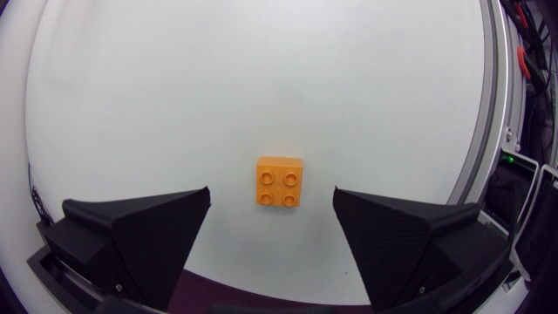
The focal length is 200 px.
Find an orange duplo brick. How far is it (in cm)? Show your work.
Position in the image: (277, 169)
Edges: (255, 180), (301, 182)
Size in pixels = √((301 − 255)² + (182 − 180)²) = 46 px
Physical size ≈ 3.1 cm
Depth = focal length × physical size / size in pixels = 200 × 3.1 / 46 = 13.5 cm
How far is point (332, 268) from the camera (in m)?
0.171
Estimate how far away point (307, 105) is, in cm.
14.0
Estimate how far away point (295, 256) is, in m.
0.171
